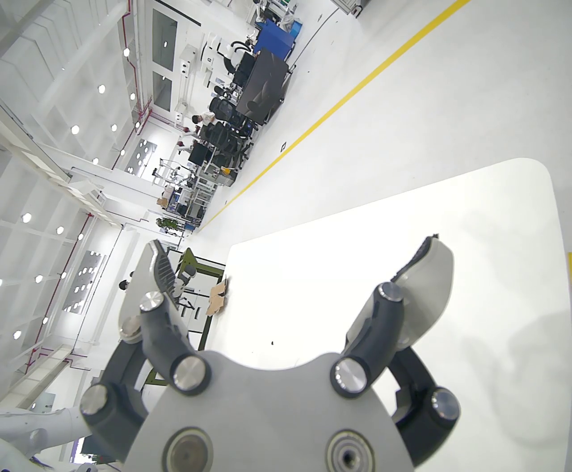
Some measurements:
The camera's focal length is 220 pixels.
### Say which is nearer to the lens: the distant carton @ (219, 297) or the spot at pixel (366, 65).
The distant carton @ (219, 297)

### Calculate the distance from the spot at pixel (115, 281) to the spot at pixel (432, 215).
Roughly 711.6 centimeters

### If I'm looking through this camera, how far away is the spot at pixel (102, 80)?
Roughly 480.0 centimeters

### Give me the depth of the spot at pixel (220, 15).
Roughly 418.2 centimeters

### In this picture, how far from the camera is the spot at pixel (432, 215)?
Roughly 25.9 centimeters

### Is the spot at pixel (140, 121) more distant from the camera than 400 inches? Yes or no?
No

